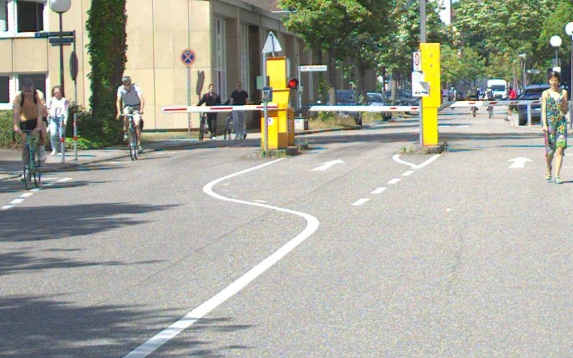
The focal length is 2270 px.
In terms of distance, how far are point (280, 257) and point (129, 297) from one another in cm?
383

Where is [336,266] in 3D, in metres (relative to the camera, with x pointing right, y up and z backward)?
(0.43, -0.74, -19.52)

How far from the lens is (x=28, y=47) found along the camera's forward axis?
7974 centimetres

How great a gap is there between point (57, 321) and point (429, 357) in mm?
3332

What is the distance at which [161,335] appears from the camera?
14.4 metres

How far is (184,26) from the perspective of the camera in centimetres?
7908

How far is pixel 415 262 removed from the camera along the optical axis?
64.6 ft

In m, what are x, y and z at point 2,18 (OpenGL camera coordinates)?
(-9.90, 5.58, -79.95)

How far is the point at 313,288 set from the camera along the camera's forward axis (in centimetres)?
1749

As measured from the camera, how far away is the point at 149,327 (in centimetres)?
1483

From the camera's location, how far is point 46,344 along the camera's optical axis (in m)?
14.0

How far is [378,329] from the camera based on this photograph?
569 inches

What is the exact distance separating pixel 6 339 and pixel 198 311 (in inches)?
73.9

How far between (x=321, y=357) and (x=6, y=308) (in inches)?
160

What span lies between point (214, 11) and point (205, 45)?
1267 mm

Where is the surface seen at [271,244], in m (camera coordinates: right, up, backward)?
(-0.14, -0.63, -22.21)

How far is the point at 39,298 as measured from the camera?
1718 centimetres

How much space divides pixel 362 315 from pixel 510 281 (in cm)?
277
